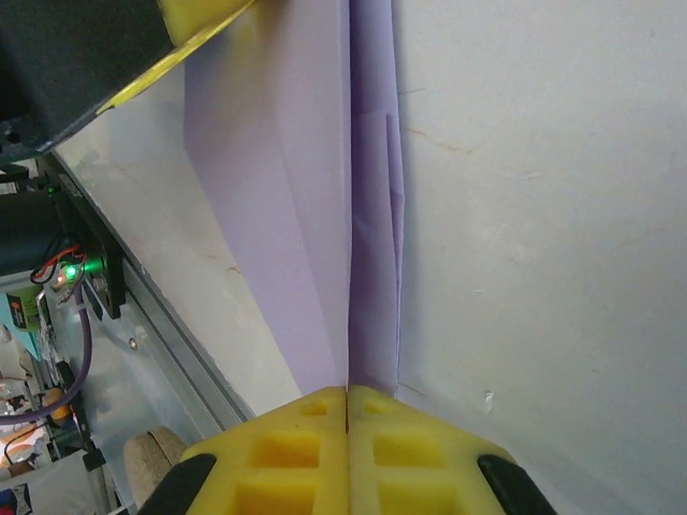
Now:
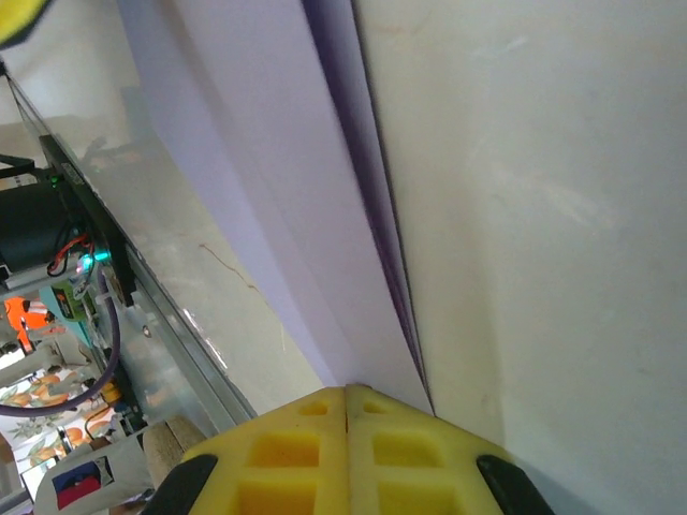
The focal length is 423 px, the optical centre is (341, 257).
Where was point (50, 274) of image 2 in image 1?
[34, 281]
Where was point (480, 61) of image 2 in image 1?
[509, 179]
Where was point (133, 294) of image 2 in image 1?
[122, 307]
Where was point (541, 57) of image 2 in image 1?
[546, 185]
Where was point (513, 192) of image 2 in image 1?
[522, 257]
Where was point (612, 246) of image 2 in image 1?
[580, 295]
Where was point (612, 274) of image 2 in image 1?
[579, 311]
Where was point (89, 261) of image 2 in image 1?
[73, 271]
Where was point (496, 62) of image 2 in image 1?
[519, 182]
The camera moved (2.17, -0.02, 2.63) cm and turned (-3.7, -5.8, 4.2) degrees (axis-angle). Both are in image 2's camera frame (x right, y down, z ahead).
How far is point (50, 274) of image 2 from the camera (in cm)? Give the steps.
In image 1: (34, 281)
Lens distortion: small
Without the rotation = (34, 281) rotated by (3.7, 5.8, -4.2) degrees = (97, 272)
Shift in x = 97 − 50 = 47 px
Pixels from centre = 97 − 341 = -244 px
Depth = (focal length × move right − pixels from centre × move ahead) ÷ shift = (423 × 2.17 − (-244) × 2.63) ÷ 47 = (917.91 − (-641.72)) ÷ 47 = 1559.63 ÷ 47 = 33.2 cm
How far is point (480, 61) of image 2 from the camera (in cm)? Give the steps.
In image 1: (509, 179)
Lens distortion: small
Without the rotation = (509, 179) rotated by (3.7, 5.8, -4.2) degrees = (556, 131)
Shift in x = 556 − 480 = 76 px
Pixels from centre = 556 − 341 = 215 px
Depth = (focal length × move right − pixels from centre × move ahead) ÷ shift = (423 × 2.17 − 215 × 2.63) ÷ 76 = (917.91 − 565.45) ÷ 76 = 352.46 ÷ 76 = 4.6 cm
